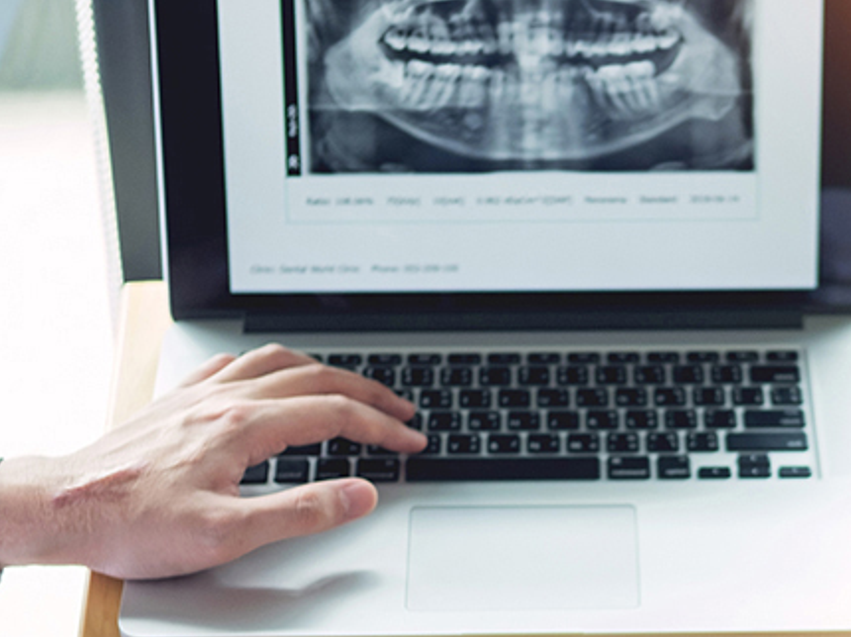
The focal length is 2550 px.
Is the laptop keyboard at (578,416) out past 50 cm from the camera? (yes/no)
Yes.
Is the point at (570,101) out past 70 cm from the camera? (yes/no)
Yes.
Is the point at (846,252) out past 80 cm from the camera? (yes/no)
Yes.
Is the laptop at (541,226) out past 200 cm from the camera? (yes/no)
No.
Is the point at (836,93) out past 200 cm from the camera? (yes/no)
No.
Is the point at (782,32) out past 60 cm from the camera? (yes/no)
Yes.
